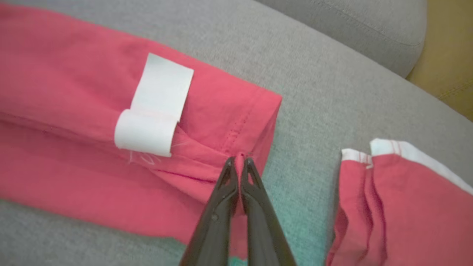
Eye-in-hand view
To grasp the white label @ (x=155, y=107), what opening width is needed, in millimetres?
27
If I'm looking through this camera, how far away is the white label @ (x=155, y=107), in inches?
4.0
